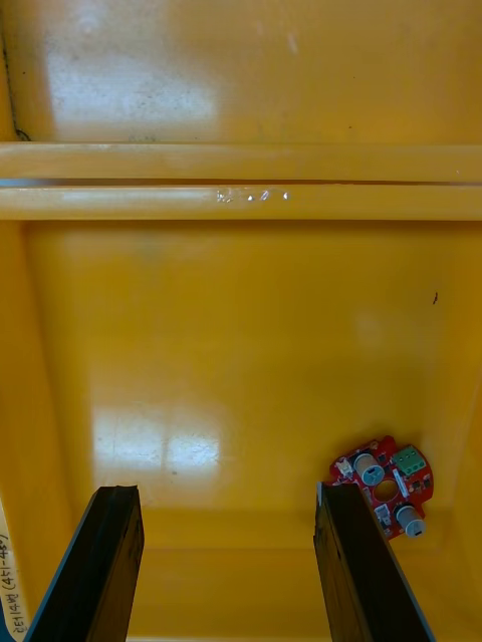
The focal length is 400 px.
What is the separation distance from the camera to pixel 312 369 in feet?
0.89

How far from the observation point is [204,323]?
262 millimetres

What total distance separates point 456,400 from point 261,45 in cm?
26.0

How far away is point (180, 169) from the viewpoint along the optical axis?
17.2cm

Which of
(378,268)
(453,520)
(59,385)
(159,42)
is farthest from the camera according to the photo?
(453,520)

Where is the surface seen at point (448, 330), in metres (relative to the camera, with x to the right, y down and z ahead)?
(0.144, 0.013, 0.261)

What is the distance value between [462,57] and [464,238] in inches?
3.92

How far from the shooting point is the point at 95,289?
257mm

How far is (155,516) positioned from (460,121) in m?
0.34

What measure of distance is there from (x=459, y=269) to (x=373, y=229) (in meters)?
0.06

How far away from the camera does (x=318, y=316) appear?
259mm

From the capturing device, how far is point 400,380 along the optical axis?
0.27m

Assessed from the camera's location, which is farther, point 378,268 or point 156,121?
point 378,268

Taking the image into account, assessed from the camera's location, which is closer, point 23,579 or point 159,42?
point 159,42

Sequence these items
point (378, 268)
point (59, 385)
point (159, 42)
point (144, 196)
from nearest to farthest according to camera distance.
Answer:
point (144, 196)
point (159, 42)
point (378, 268)
point (59, 385)

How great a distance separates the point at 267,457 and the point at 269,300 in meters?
0.12

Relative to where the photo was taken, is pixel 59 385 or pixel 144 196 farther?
pixel 59 385

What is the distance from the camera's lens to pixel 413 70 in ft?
0.70

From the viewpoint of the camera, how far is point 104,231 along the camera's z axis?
0.803 feet

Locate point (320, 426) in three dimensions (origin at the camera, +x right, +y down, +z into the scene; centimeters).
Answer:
(6.5, 8.4, 28.5)

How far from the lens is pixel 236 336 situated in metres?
0.27

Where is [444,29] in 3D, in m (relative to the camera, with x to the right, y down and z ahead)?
(0.114, -0.151, 0.208)

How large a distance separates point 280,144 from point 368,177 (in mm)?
41
